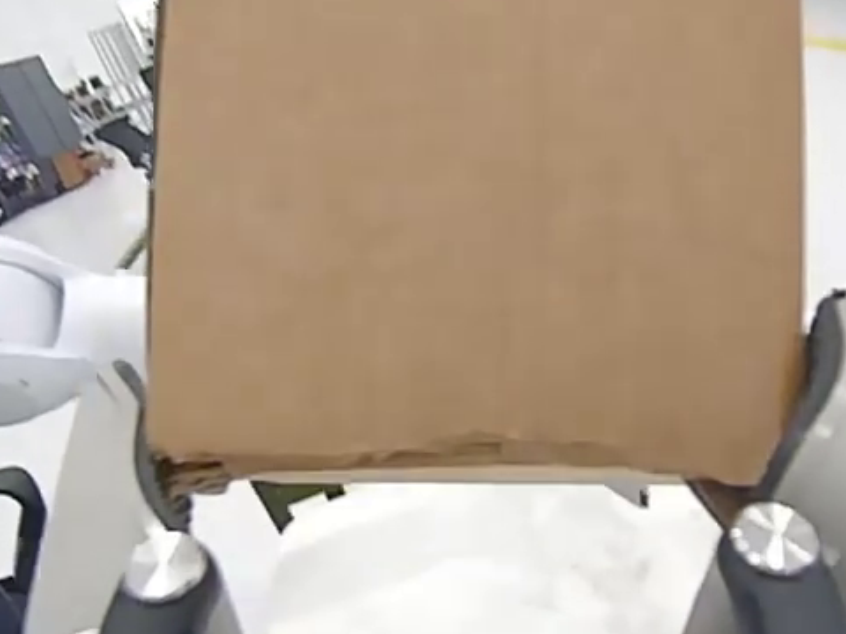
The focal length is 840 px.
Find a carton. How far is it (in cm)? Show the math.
Position in the image: (473, 161)
Edge pixels: (157, 154), (804, 154)
Size in pixels = 804 − 157 = 647 px
Actual size ≈ 7.9 cm
Distance = focal length × actual size / size in pixels = 840 × 7.9 / 647 = 10.3 cm
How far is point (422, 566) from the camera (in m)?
0.648
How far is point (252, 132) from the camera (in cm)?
10.4
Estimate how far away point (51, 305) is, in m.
0.505
